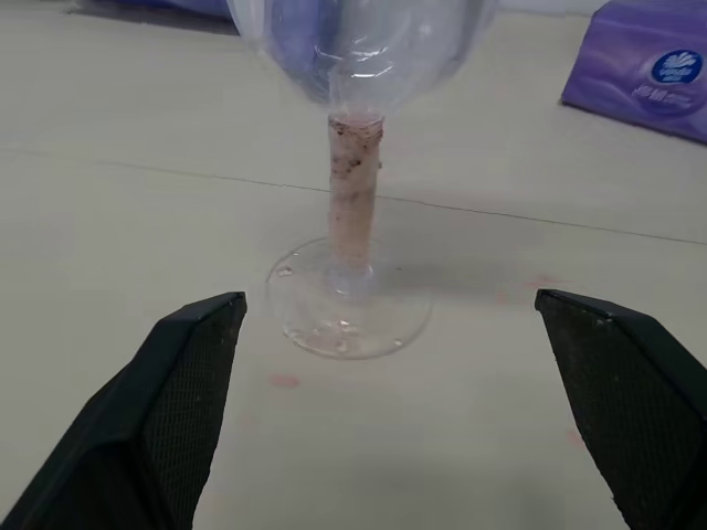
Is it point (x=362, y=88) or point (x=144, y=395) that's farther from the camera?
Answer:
point (x=362, y=88)
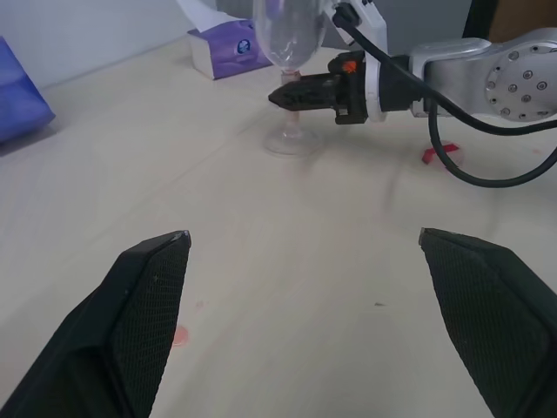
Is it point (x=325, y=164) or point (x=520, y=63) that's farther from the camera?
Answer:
point (x=325, y=164)
